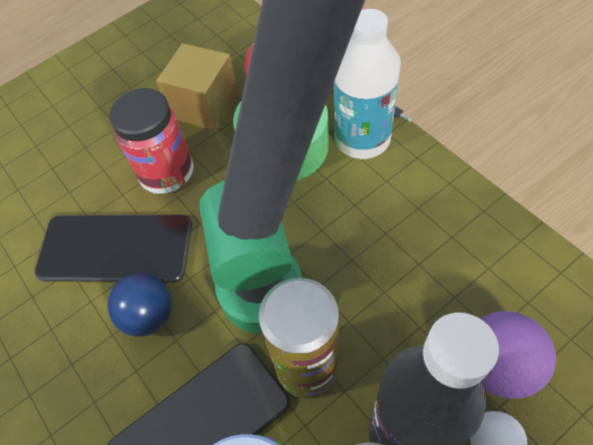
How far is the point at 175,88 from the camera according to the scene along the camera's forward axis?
1.916 ft

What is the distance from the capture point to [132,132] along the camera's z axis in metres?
0.497

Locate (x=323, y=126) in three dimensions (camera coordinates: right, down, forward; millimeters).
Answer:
(26, -96, 554)

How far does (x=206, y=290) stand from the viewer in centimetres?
52.4

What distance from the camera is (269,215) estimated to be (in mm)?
362

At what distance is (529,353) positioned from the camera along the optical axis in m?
0.412

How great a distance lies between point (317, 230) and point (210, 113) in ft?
0.579

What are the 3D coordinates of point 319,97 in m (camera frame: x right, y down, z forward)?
(0.011, -0.063, 0.281)

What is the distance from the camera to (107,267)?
533 millimetres

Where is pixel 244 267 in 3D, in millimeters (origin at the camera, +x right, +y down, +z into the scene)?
(-37, 32, 392)

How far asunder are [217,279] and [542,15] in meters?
1.711

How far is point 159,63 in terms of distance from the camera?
2.249 feet

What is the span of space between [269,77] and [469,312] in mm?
319

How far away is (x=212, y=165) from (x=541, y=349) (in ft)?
1.186

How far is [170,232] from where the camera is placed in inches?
21.63

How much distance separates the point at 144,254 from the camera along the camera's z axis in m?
0.538
